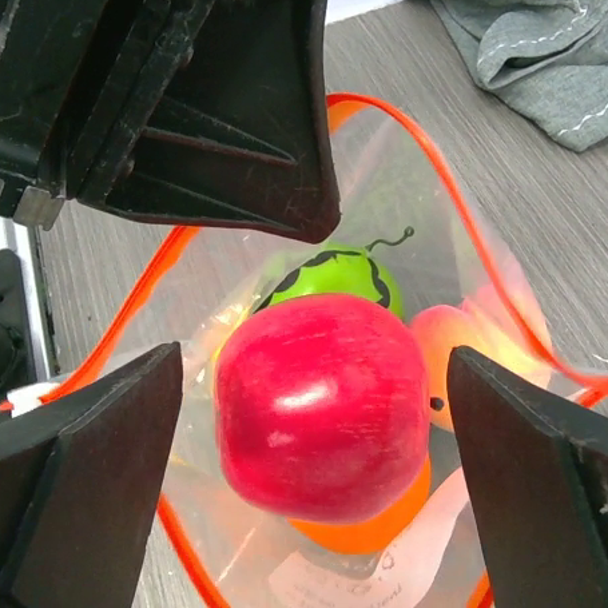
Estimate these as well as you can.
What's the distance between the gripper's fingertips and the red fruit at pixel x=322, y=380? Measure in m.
0.01m
